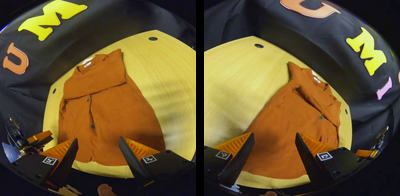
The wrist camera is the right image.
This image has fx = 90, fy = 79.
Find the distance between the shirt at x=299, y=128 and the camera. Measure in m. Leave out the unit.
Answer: 0.255
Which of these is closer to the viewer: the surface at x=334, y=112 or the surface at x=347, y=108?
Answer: surface at x=334, y=112
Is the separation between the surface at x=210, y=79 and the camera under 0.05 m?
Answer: nope
